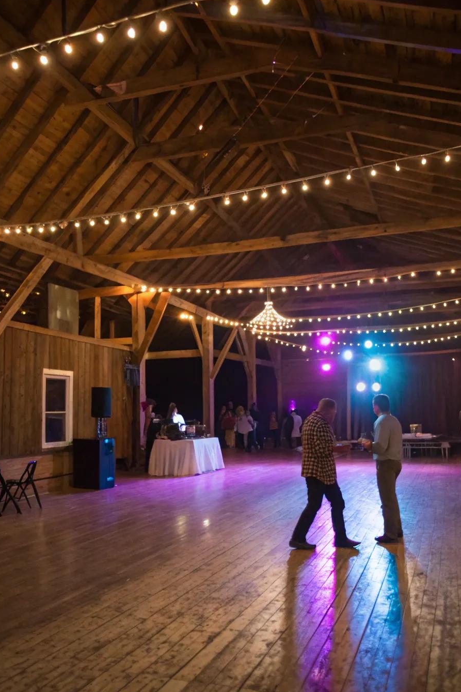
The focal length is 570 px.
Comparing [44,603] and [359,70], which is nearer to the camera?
[44,603]

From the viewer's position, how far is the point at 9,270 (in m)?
10.0

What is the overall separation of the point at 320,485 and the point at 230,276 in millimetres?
9691

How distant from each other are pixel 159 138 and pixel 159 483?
567 centimetres

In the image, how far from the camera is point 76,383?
33.6 ft

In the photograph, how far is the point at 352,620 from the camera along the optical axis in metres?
3.33

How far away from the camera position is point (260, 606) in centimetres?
360

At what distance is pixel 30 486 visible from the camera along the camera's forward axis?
29.2 feet

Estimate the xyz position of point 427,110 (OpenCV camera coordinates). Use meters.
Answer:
(2.36, -2.81, 6.91)

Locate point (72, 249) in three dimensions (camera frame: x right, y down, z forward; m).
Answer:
(-2.77, -1.69, 9.89)

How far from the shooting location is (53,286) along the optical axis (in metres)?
10.6

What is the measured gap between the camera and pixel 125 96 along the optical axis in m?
6.95

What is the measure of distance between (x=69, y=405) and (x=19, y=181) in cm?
390

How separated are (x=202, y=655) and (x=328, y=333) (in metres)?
16.2

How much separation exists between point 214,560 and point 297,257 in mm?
11310

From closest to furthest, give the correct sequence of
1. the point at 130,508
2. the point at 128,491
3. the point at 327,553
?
the point at 327,553 → the point at 130,508 → the point at 128,491

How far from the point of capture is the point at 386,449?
16.8 feet

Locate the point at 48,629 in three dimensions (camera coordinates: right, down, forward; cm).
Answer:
(-107, 166, 325)

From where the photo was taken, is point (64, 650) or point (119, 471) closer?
point (64, 650)

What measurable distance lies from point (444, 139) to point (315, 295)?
8.11m

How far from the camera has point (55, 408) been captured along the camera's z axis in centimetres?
974

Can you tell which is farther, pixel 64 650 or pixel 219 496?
pixel 219 496

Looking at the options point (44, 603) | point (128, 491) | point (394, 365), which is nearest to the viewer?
point (44, 603)
